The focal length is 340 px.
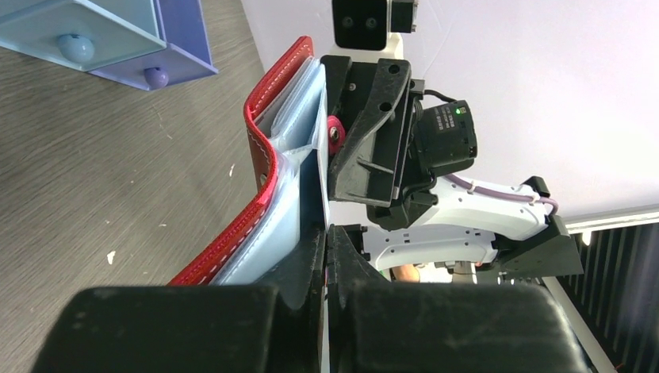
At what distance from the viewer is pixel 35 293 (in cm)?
20.7

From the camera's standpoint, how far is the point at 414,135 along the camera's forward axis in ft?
1.03

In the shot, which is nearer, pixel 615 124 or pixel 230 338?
pixel 230 338

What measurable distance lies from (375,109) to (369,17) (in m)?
0.08

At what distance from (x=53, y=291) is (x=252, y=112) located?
0.20 meters

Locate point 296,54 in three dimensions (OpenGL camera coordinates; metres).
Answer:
(-0.015, 0.058, -0.150)

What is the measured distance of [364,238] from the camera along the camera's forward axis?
538 millimetres

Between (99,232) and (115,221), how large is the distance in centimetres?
1.7

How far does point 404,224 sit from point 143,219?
0.26m

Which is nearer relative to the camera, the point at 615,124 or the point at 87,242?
the point at 87,242

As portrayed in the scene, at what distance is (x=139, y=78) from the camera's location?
12.12 inches

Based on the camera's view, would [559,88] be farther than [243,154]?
Yes

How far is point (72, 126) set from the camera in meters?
0.25

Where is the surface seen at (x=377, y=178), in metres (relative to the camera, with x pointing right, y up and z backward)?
(0.032, 0.005, -0.229)

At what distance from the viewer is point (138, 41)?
23.8 cm

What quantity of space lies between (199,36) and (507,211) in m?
0.39

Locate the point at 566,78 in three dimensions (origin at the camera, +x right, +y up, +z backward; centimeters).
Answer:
(48.0, 21.9, -68.5)

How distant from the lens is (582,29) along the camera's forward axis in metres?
0.64

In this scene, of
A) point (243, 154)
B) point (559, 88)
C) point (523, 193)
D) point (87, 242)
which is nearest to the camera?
point (87, 242)

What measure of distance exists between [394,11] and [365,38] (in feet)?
0.09

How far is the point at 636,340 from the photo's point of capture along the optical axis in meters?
3.13

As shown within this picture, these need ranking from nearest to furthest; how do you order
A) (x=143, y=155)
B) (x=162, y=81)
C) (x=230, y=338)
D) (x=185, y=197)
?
(x=230, y=338) < (x=162, y=81) < (x=143, y=155) < (x=185, y=197)

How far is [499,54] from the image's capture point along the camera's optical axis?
26.41 inches
